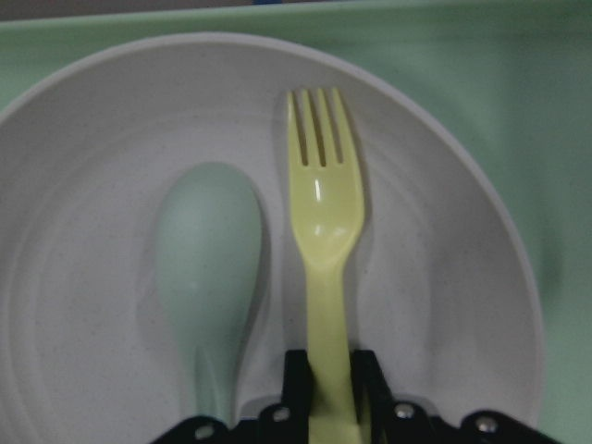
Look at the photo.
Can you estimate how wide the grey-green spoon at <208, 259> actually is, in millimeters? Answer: about 33 millimeters
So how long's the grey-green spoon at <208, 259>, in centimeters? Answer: about 8.0 centimeters
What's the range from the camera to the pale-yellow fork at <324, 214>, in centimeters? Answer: about 14.0 centimeters
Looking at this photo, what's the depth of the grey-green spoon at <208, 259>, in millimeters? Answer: about 139 millimeters
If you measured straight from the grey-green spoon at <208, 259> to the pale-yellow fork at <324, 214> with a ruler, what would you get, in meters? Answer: about 0.040 meters
